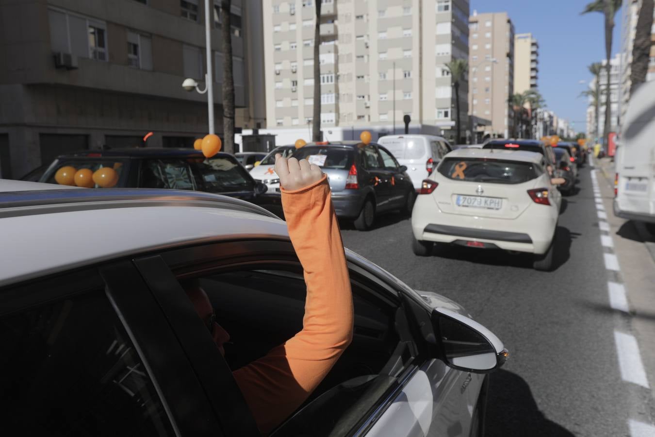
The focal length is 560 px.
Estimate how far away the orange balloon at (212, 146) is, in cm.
692.2
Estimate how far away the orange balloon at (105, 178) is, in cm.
571.1
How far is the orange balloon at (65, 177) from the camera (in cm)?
601.6
